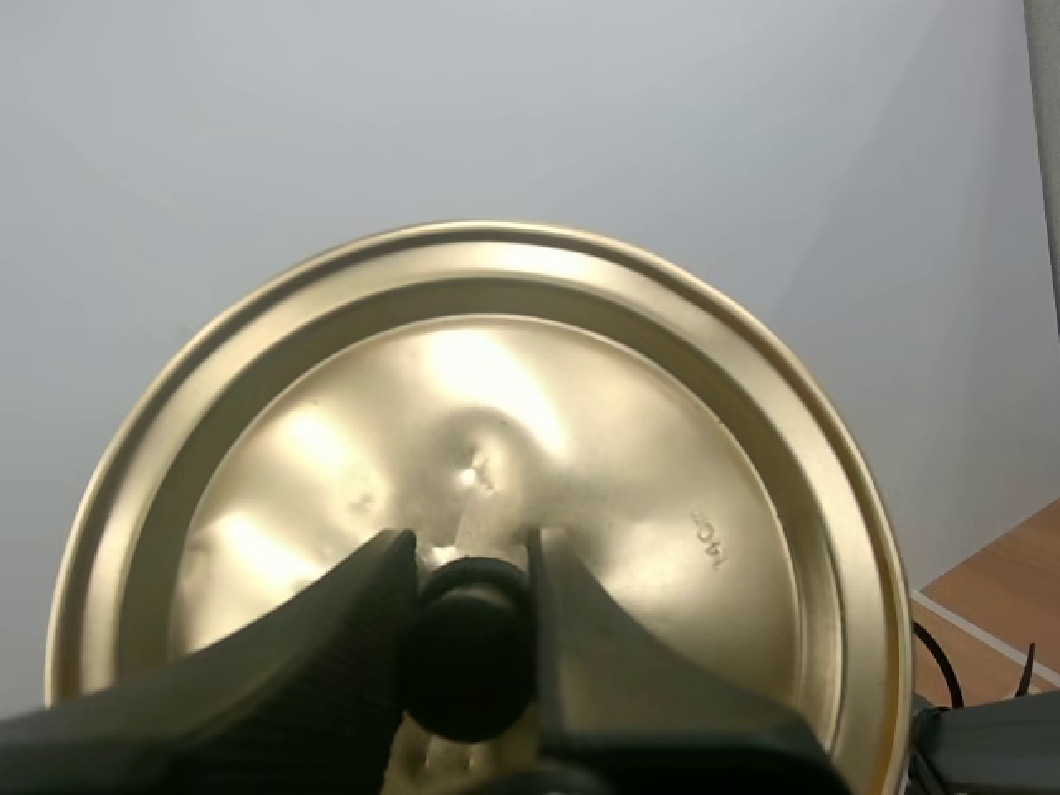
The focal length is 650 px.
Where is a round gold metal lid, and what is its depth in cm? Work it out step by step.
Position in the image: (469, 385)
Endpoints: (114, 441), (887, 530)
Apparent size = sqrt((887 - 114)**2 + (530 - 441)**2) = 778 px
True size ~ 15.9 cm
Depth = focal length * true size / apparent size = 650 * 15.9 / 778 = 13.3 cm
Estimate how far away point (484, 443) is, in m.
0.142
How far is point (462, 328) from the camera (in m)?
0.147
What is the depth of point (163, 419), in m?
0.136
